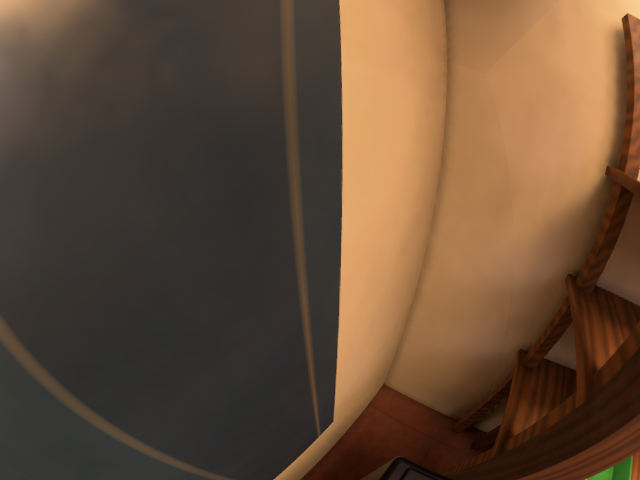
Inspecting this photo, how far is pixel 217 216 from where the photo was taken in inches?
5.49

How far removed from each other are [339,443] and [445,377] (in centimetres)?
68.7

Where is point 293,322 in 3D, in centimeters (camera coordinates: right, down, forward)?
(-2.7, 8.4, 24.1)

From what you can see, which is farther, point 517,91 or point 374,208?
point 517,91

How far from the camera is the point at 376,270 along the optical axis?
19.42 inches

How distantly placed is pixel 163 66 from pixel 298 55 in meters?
0.096

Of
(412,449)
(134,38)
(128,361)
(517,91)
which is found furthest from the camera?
(412,449)

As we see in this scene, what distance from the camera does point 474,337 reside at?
82.4cm

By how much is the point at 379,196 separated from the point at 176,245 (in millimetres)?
336

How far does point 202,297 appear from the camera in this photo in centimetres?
14.7

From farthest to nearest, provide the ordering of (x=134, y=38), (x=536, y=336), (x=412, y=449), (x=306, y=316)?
1. (x=412, y=449)
2. (x=536, y=336)
3. (x=306, y=316)
4. (x=134, y=38)

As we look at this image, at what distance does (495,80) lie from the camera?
0.455 metres

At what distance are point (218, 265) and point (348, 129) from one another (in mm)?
220

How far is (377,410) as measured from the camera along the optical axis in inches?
47.66

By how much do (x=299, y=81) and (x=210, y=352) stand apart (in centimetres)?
21.2

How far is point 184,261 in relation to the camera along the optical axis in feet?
0.426

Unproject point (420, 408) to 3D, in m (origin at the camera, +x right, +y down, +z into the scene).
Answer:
(0.620, 1.039, 1.181)

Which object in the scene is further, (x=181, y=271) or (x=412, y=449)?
(x=412, y=449)

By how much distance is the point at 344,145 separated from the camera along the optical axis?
0.280 m

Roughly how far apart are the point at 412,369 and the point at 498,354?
0.506 m

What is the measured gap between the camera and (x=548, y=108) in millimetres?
385

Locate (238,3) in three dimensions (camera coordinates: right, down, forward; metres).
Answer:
(-0.048, -0.138, 0.091)

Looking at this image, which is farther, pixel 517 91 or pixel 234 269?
pixel 517 91
